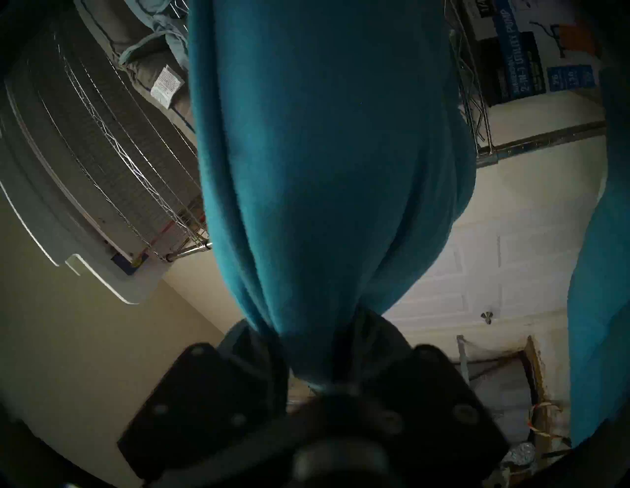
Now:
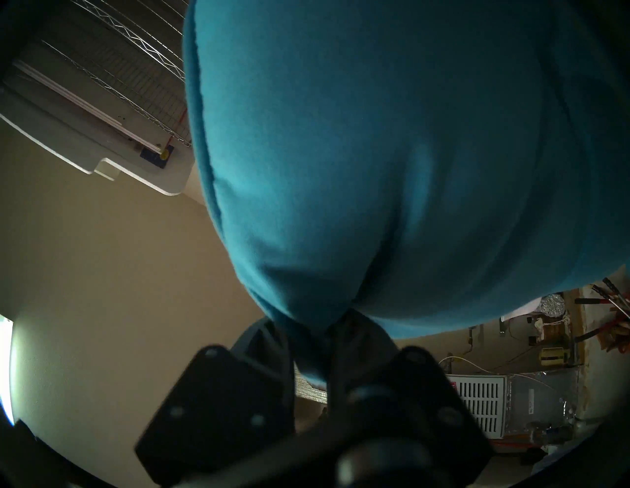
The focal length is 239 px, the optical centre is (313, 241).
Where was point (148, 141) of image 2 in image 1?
[121, 248]
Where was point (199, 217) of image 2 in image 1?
[170, 305]
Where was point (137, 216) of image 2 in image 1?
[108, 292]
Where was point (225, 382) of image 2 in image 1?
on the gripper
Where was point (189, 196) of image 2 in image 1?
[167, 282]
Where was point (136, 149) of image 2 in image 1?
[109, 253]
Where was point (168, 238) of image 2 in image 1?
[133, 321]
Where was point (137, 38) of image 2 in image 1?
[126, 157]
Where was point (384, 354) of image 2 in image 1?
on the gripper
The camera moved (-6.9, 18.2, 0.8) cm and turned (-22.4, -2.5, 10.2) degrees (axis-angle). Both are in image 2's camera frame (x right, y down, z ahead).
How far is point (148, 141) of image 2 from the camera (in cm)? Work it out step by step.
Match in image 1: (121, 248)
Lens distortion: too large to triangulate
Depth ≈ 71.8 cm
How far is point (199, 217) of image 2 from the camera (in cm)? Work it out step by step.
Match in image 1: (170, 305)
Lens distortion: too large to triangulate
Depth ≈ 217.0 cm
